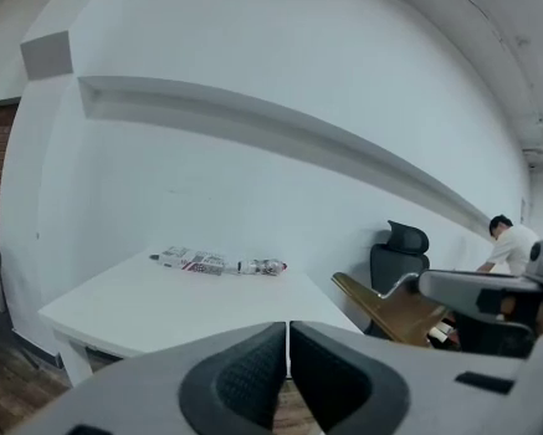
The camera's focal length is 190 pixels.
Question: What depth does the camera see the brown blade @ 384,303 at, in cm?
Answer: 17.2

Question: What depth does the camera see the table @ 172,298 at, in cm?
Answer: 46.9

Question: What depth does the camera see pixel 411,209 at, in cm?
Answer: 107.7

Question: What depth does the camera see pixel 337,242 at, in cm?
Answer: 98.5

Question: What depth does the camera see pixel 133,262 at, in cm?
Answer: 61.1

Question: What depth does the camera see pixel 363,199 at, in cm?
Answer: 99.6

